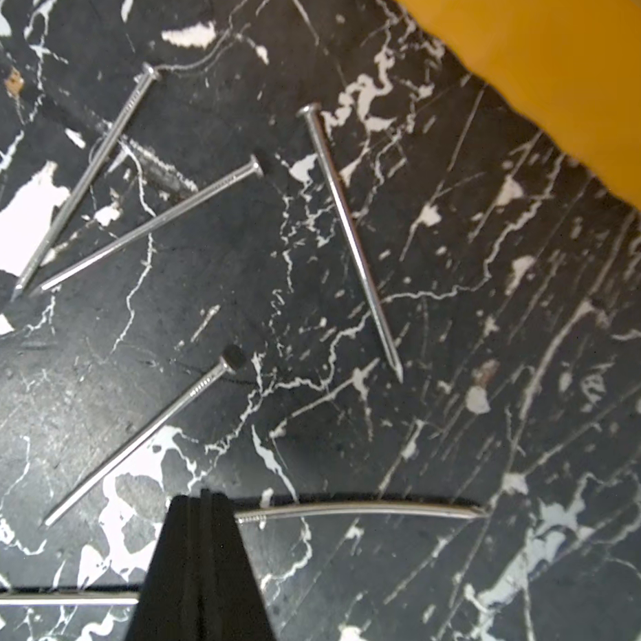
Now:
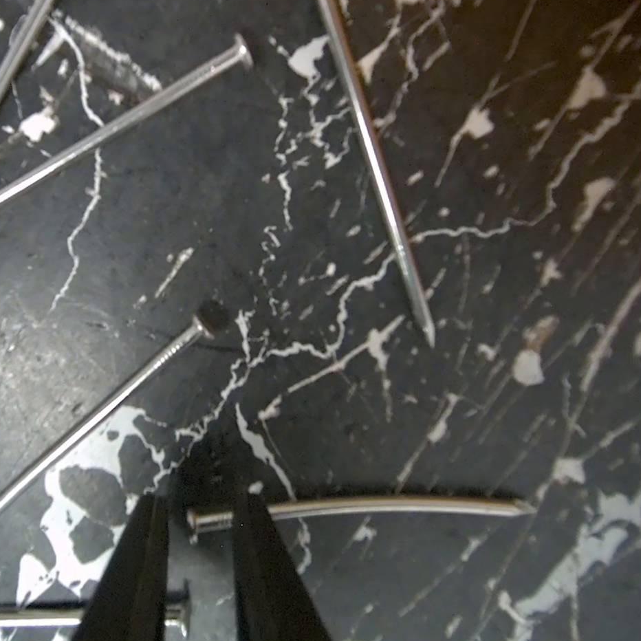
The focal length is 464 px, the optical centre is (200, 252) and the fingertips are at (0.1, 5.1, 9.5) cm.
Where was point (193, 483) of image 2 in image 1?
[219, 488]
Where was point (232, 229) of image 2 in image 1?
[248, 291]
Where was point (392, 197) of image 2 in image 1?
[367, 268]
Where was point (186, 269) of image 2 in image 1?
[214, 321]
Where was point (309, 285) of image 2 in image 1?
[306, 333]
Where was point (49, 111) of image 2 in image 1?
[116, 204]
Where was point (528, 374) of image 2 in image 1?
[477, 405]
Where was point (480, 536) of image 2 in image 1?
[446, 536]
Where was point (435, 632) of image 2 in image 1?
[414, 618]
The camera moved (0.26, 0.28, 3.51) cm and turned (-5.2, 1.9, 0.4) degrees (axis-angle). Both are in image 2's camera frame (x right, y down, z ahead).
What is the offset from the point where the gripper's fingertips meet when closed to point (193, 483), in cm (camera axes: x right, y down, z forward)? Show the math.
Match in image 1: (219, 488)
Lens distortion: small
With the camera's turn undone = (219, 488) rotated by (5.2, -1.9, -0.4) degrees = (205, 437)
Disparity in y = 437 - 483 = -46 px
Pixels from centre = 437 - 252 = 185 px
Depth = (focal length * move down - pixels from centre * move ahead) / disparity = (464 * 0.28 - 185 * 3.51) / (-46) = (129.92 - 649.35) / (-46) = -519.43 / (-46) = 11.3 cm
Right of the camera ≈ -0.1 cm
Down from the camera ≈ 5.2 cm
From the fingertips = (right, down, depth) - fingertips = (-0.1, 5.2, 11.3) - (0.1, 5.1, 9.5) = (-0.2, 0.1, 1.8) cm
Would the fingertips close on that exact spot? no
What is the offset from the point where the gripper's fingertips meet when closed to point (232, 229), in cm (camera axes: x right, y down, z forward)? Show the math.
Match in image 1: (248, 291)
Lens distortion: small, but non-square pixels can throw off triangulation
Depth ≈ 9.9 cm
Right of the camera = (x - centre x) * depth / focal length = (232 - 200) * 9.9 / 464 = 0.7 cm
Down from the camera = (y - centre y) * depth / focal length = (229 - 252) * 9.9 / 464 = -0.5 cm
From the fingertips = (right, down, depth) - fingertips = (0.7, -0.5, 9.9) - (0.1, 5.1, 9.5) = (0.6, -5.6, 0.4) cm
Would the fingertips close on that exact spot? no
